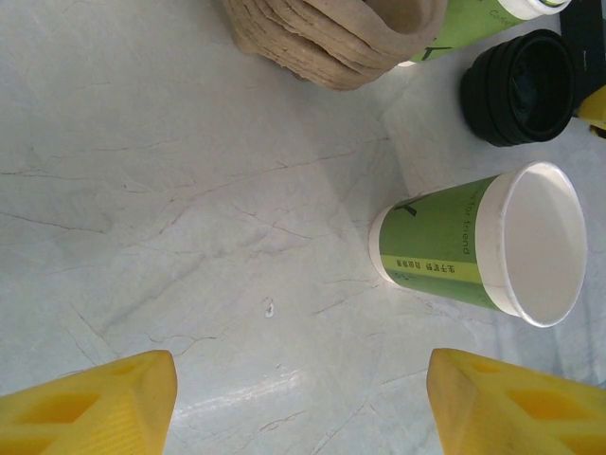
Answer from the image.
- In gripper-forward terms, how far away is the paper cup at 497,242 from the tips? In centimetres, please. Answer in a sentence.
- Depth-wise, along the approach, the paper cup at 497,242 lies in front of the fingers by 8.9 cm.
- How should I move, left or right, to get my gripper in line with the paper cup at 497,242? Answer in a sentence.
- To reach the paper cup at 497,242, the hand has to go right.
